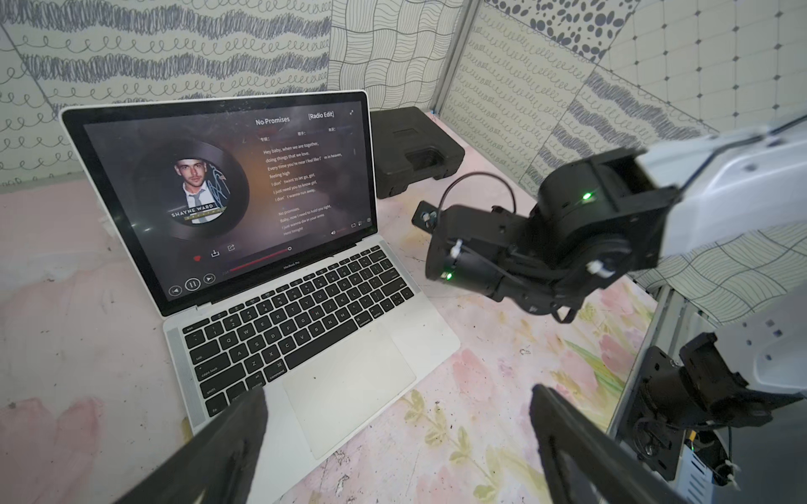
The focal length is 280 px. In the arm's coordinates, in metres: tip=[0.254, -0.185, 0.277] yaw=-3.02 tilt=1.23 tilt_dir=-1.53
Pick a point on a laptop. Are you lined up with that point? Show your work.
Laptop: pixel (233, 186)
Spot straight below the gripper: (341, 486)
Offset right in the picture ~ -0.163 m
Offset up in the picture ~ 0.240 m
Picture right, in the arm's axes = (cos(yaw), sin(yaw)) = (cos(-3.02), sin(-3.02)) = (-0.993, -0.121)
Picture up, in the arm's axes = (-sin(yaw), cos(yaw)) = (0.121, -0.993)
Move = offset right * picture right + offset up * picture up = -0.163 * (-0.993, -0.121) + 0.240 * (0.121, -0.993) = (0.191, -0.219) m
Target = tip + move = (0.254, -0.185) + (0.191, -0.219) = (0.445, -0.404) m
Length of the move = sqrt(0.191**2 + (-0.219)**2) = 0.291 m
Lined up (within 0.02 m)? 0.291 >= 0.02, so no
